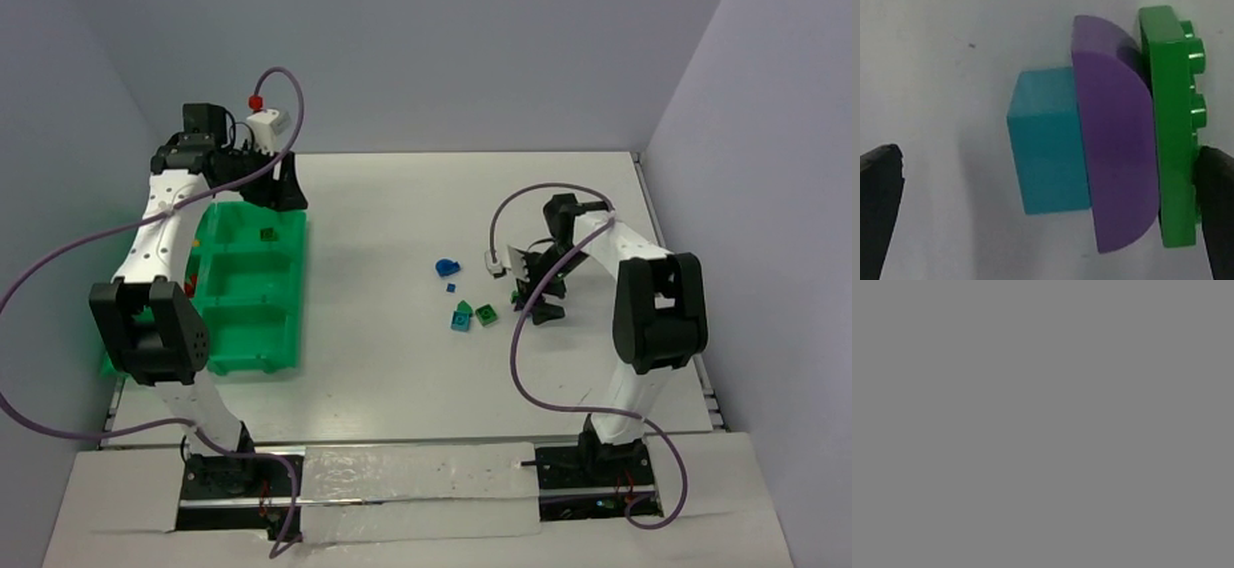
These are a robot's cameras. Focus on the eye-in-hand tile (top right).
[request] Can you estimate how long the teal brick at pixel column 1052, row 140 is?
[reply] 1.7 inches
[request] Not the length, the width: how wide is the teal brick at pixel column 1052, row 140?
[reply] 0.7 inches
